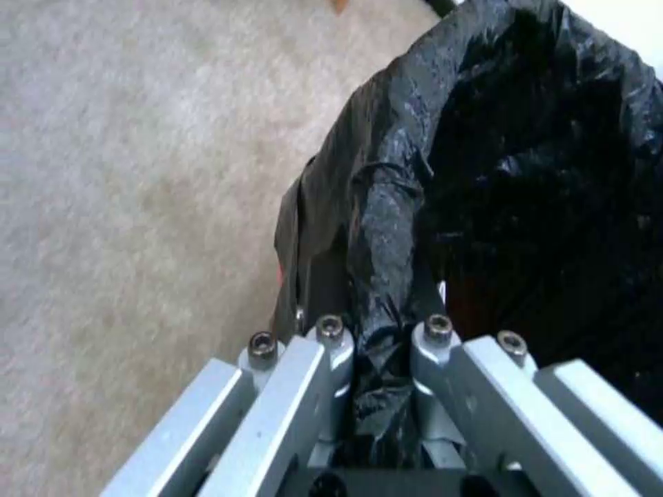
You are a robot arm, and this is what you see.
### which is deeper point (562, 103) or point (517, 214)
Answer in a sentence.
From the camera's viewpoint, the farther of point (562, 103) and point (517, 214) is point (517, 214).

### Which would the camera see as farther away: point (175, 381) or the trash bin at pixel (525, 172)? Answer in a sentence.
Of the two, point (175, 381) and the trash bin at pixel (525, 172), the farther is point (175, 381).

### Point (255, 63) vs point (387, 286), which is nearer the lens? Answer in a sentence.
Checking point (255, 63) against point (387, 286), the one with less depth is point (387, 286).

